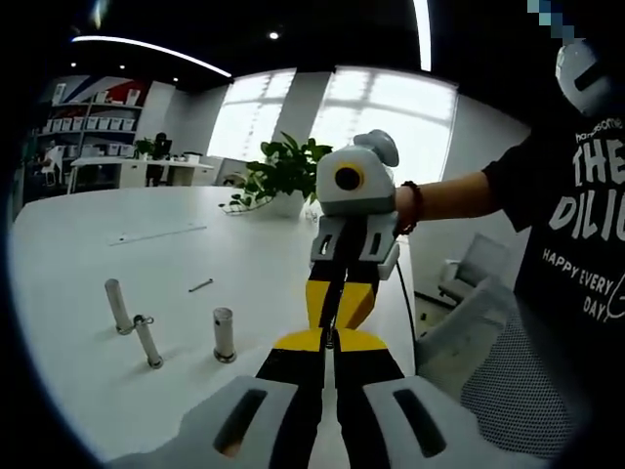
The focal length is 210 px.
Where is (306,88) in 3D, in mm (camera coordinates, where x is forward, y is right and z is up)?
(2514, -284, 2250)

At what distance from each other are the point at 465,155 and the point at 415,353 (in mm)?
2508

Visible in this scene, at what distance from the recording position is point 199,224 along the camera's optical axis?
520mm

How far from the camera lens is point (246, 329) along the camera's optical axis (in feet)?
0.780

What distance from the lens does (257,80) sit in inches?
117.51

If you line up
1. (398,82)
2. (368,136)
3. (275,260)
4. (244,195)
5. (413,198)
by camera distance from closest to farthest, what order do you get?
1. (368,136)
2. (413,198)
3. (275,260)
4. (244,195)
5. (398,82)

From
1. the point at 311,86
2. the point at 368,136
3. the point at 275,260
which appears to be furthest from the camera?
the point at 311,86

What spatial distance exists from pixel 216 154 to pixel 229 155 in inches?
18.80

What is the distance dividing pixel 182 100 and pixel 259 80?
2.655 m

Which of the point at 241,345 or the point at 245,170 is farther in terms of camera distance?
the point at 245,170

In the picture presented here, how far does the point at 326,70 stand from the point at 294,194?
279.9 cm

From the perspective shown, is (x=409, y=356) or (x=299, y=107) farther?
(x=299, y=107)

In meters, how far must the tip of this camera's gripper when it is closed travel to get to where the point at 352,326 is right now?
0.026

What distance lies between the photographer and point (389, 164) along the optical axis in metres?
0.190

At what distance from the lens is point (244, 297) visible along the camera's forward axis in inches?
11.79

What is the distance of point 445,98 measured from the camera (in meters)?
1.874

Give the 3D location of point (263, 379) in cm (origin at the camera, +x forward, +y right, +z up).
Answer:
(5.9, -2.2, -5.0)

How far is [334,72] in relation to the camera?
235.4 centimetres

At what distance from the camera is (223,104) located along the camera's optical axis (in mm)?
3351

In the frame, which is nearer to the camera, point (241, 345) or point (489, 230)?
point (241, 345)

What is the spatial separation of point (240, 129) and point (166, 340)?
3.947 meters

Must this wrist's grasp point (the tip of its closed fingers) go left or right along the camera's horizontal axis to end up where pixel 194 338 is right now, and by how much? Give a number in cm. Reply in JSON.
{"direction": "left", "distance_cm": 15.7}

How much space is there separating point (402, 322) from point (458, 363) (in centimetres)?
15.2

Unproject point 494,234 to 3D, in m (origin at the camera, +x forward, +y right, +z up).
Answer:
(1.850, 2.012, 0.038)

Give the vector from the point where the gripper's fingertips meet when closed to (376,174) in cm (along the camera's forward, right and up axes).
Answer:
(6.0, 4.3, 11.6)

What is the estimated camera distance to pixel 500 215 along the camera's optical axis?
1795 mm

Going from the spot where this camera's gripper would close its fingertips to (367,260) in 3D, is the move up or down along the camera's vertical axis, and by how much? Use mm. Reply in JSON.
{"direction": "up", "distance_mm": 40}
